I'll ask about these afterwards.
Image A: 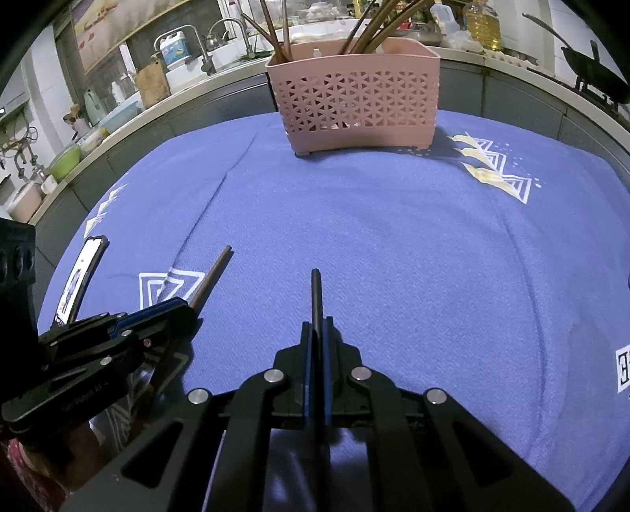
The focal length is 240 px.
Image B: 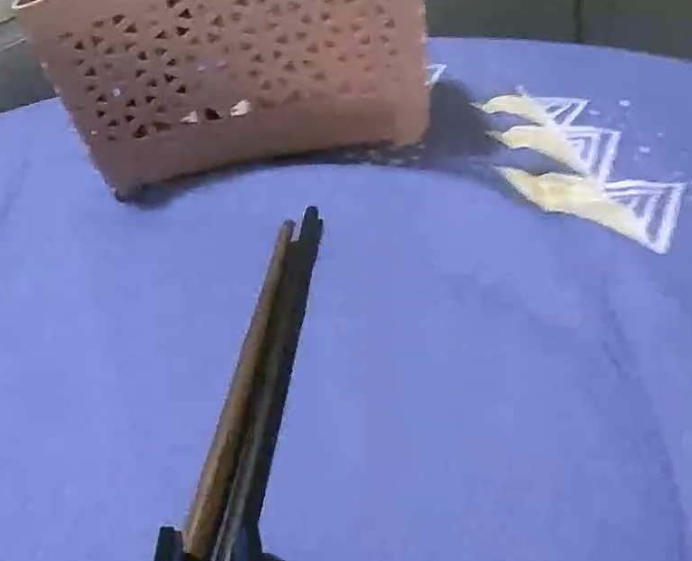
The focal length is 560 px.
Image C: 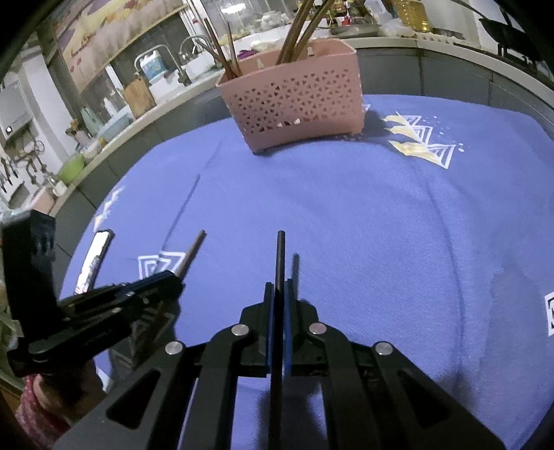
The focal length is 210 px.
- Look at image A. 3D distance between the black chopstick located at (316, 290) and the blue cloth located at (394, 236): 2.5 inches.
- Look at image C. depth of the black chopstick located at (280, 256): 5.4 inches.
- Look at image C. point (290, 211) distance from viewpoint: 7.3 inches.
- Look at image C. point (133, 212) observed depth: 11.9 inches.
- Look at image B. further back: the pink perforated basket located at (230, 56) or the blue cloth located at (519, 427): The pink perforated basket.
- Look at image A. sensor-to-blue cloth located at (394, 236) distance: 6.2 inches.
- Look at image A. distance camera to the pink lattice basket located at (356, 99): 7.2 inches.
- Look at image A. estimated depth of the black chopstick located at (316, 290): 5.6 inches.
